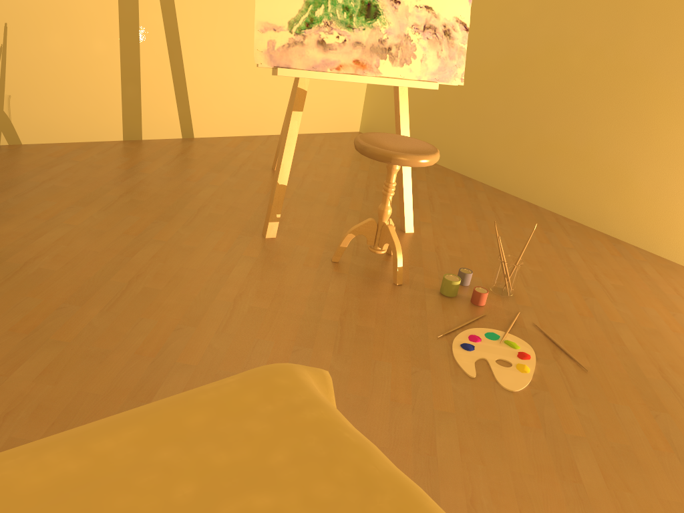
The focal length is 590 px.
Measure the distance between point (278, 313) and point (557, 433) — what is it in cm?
99

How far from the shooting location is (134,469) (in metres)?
0.84

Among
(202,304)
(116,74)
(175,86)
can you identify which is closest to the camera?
(202,304)

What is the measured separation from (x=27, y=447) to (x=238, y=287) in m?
1.39

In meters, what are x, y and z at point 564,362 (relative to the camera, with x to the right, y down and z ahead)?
(0.79, 0.38, 2.10)

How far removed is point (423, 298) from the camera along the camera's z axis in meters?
2.39

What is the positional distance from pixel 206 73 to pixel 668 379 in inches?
125

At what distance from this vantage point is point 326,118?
4693mm

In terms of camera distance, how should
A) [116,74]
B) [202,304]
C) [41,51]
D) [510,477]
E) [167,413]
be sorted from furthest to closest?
1. [116,74]
2. [41,51]
3. [202,304]
4. [510,477]
5. [167,413]

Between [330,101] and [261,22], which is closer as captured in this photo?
[261,22]

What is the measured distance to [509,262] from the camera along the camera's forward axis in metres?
2.54

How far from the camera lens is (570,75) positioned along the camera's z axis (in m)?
3.50

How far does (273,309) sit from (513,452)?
941mm

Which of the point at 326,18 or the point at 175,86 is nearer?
the point at 326,18

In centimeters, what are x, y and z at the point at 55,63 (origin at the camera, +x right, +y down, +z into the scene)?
(-160, -108, 330)

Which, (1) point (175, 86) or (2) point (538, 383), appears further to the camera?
(1) point (175, 86)

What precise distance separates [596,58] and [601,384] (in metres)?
2.15

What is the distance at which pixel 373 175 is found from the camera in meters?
3.87

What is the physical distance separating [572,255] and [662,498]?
66.8 inches

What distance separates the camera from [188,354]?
5.95 feet

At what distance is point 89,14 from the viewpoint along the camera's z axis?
10.9 feet

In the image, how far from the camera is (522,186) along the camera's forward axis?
3868mm

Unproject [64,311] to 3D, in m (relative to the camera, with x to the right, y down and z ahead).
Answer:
(-0.90, 0.18, 1.92)
